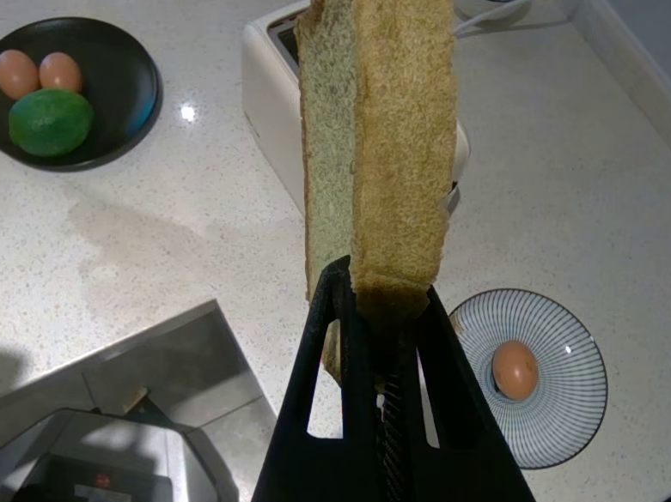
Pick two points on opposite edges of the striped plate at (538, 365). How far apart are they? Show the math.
Real size: about 17.9 cm
Edges: (503, 289), (578, 452)
Apparent size = sqrt((578 - 503)^2 + (452 - 289)^2) = 179 px
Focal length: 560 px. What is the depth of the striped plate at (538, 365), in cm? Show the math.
Depth = focal length * real size / apparent size = 560 * 17.9 / 179 = 56.0 cm
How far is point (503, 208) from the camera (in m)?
0.644
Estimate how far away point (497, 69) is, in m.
0.708
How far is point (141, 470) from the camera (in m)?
1.100
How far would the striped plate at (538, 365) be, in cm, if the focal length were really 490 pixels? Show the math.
Depth = focal length * real size / apparent size = 490 * 17.9 / 179 = 49.0 cm
